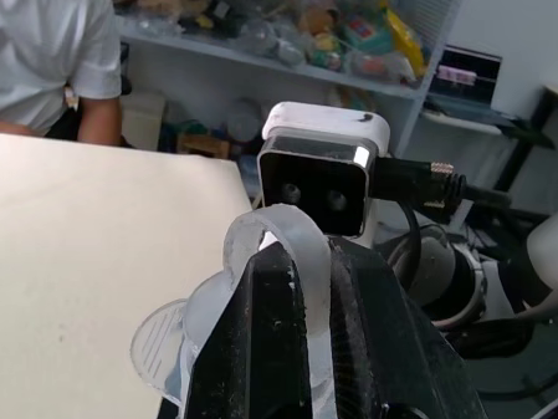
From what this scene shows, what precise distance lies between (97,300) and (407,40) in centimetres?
137.4

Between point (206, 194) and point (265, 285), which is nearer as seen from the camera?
point (265, 285)

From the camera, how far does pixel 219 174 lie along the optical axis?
2.201 ft

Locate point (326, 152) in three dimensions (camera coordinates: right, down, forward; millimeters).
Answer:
(17, -20, 176)

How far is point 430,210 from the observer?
194 mm

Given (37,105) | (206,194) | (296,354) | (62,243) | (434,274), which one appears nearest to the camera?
(296,354)

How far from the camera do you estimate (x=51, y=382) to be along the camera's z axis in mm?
325

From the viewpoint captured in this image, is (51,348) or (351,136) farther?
(51,348)

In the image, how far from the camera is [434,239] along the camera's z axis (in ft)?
0.986

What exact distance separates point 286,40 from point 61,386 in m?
1.316

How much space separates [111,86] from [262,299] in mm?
949

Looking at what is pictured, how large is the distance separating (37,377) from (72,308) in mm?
72

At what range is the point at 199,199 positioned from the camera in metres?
0.595

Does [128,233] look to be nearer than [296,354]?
No

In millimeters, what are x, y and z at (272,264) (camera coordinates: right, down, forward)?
(-1, 9, 83)

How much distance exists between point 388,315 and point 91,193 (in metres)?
0.528

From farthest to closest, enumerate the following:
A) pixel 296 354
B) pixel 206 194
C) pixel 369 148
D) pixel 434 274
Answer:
pixel 206 194, pixel 434 274, pixel 369 148, pixel 296 354

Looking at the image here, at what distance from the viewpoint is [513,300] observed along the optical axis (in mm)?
337

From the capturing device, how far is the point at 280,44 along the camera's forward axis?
1.448m

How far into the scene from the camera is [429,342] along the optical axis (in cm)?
6.9

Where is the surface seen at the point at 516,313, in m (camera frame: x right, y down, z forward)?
(0.162, 0.072, 0.338)

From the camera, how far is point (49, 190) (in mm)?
527

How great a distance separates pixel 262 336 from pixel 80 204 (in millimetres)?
501
